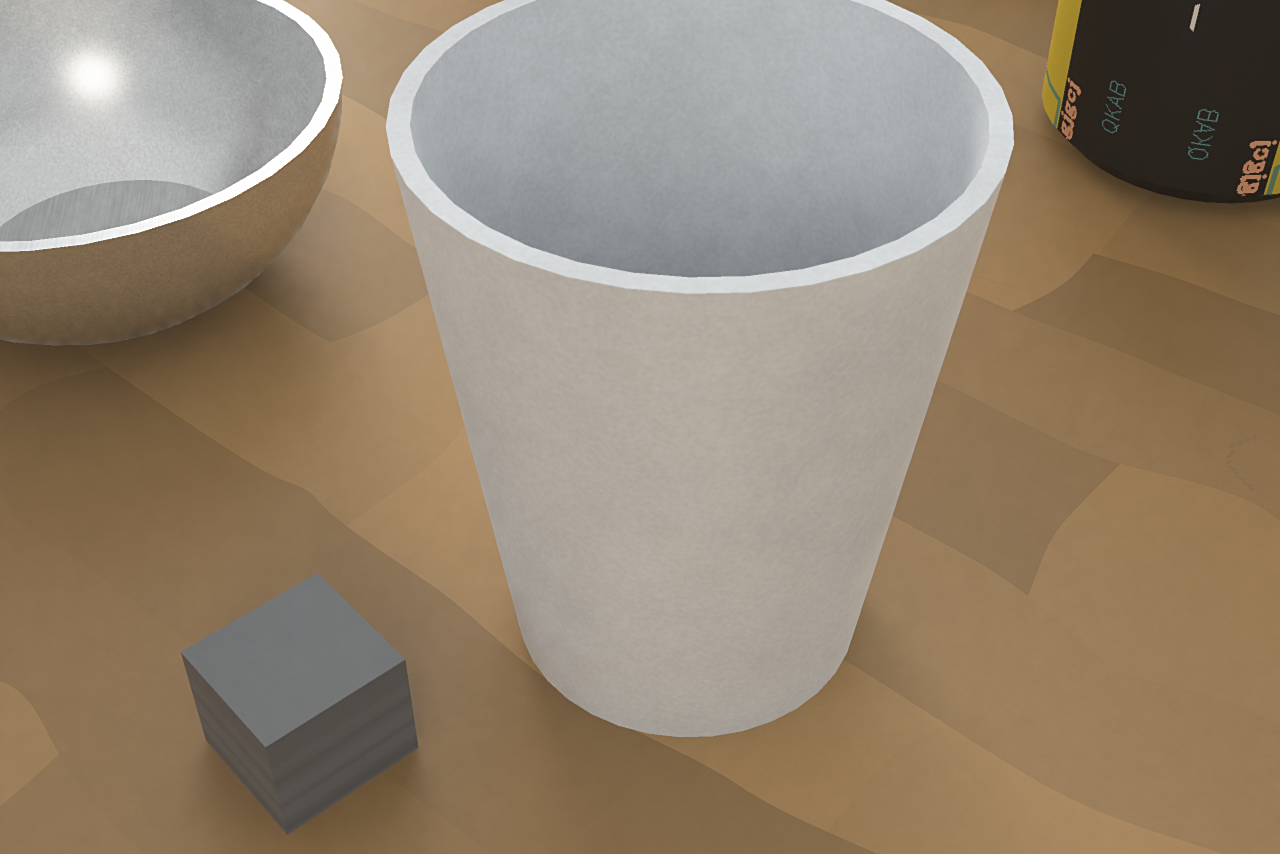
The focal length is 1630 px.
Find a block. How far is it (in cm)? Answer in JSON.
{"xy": [302, 701], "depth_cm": 22.9}
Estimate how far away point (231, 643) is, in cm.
23.7
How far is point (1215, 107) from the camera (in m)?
0.338
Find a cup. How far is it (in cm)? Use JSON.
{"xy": [695, 403], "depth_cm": 19.2}
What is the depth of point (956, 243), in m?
0.191
